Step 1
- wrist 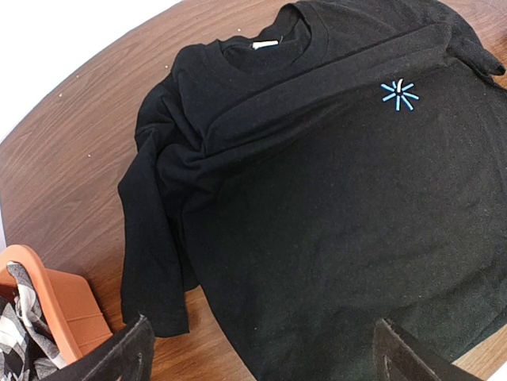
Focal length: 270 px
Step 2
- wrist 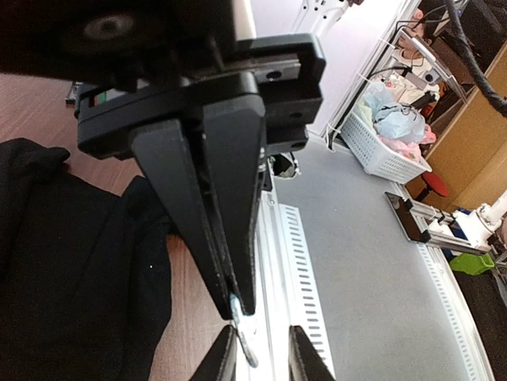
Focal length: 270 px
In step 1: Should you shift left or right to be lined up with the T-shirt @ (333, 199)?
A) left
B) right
B
